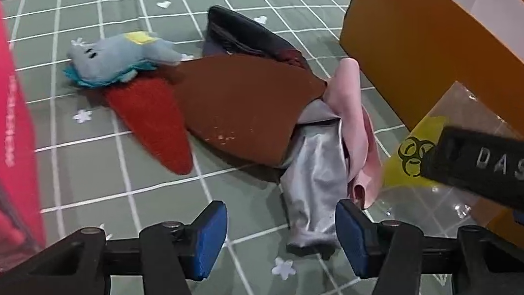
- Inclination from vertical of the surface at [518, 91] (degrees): 2
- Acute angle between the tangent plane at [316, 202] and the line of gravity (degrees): 68
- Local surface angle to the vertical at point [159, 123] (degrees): 75
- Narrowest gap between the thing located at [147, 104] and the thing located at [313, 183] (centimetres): 6.0
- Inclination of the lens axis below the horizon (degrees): 49
